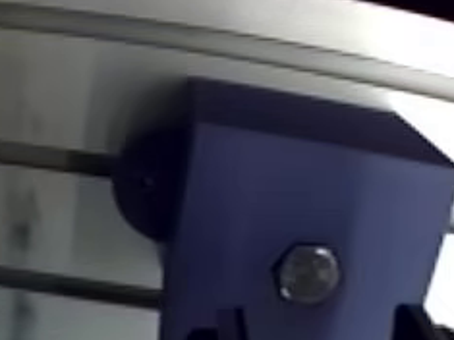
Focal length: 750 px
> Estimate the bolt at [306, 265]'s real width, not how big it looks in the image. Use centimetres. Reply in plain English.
The breadth of the bolt at [306, 265] is about 1.8 cm.
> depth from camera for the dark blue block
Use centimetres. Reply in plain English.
In camera coordinates, the dark blue block has a depth of 19.3 cm.
